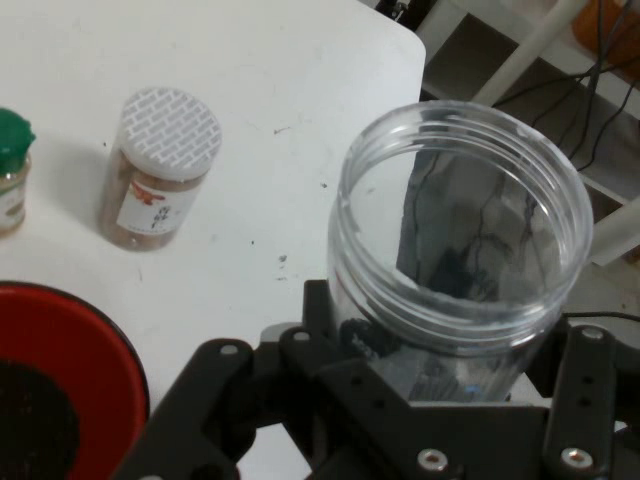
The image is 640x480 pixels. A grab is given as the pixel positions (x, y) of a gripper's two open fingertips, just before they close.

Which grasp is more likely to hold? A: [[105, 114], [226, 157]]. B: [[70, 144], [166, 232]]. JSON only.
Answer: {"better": "A", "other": "slips"}

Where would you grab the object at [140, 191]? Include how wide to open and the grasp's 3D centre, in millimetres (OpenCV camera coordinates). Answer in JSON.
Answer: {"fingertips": [[98, 129], [223, 177]], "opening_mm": 86, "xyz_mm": [-107, -58, 410]}

